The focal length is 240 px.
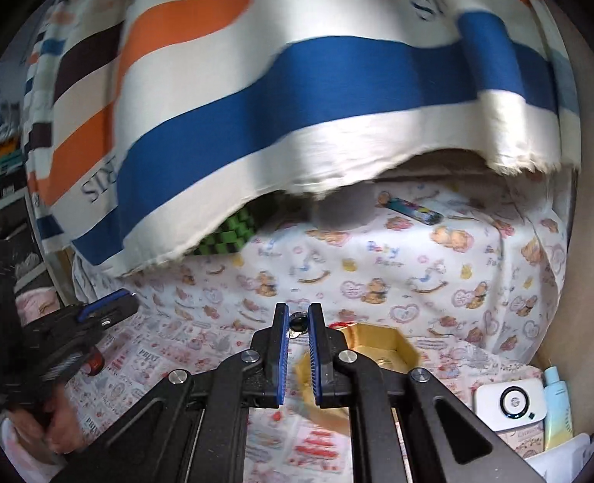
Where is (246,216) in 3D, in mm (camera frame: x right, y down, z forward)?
(-59, -30, 272)

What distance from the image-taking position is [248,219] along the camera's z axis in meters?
0.276

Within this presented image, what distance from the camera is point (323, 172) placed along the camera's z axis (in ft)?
0.518

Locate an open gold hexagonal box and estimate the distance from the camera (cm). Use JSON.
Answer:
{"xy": [379, 345], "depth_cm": 25.0}

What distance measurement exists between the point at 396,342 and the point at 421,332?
0.053 metres

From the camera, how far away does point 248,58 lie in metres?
0.166

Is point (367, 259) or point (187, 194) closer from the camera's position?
point (187, 194)

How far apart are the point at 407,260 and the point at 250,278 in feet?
0.606

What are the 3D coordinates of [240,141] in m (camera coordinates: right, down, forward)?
(-0.054, -0.095, 0.208)

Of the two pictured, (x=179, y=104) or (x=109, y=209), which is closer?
(x=179, y=104)

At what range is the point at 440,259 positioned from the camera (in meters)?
0.204

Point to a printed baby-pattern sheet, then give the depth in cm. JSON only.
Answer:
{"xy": [375, 266], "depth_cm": 23.3}

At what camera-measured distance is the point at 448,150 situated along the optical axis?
0.288 meters

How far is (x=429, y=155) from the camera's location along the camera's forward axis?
11.41 inches

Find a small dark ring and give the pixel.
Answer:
(298, 322)

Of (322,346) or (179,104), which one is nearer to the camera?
(322,346)

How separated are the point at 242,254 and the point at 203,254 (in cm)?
6.2

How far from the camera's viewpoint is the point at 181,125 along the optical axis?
171 mm

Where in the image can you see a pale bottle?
(558, 409)

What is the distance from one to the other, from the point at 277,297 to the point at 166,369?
7.83 inches

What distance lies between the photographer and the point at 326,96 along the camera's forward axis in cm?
13.7
